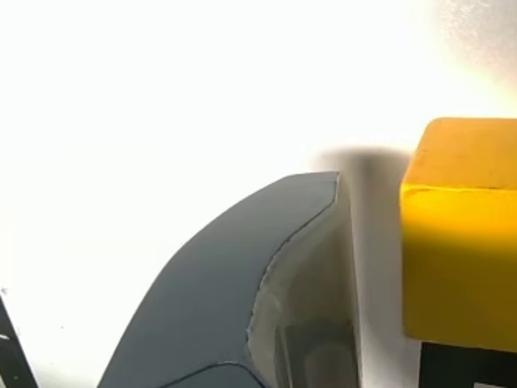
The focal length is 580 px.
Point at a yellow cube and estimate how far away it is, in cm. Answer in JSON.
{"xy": [505, 199], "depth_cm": 10.7}
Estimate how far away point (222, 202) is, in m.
0.180
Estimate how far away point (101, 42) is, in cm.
16.3
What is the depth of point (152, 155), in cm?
17.8
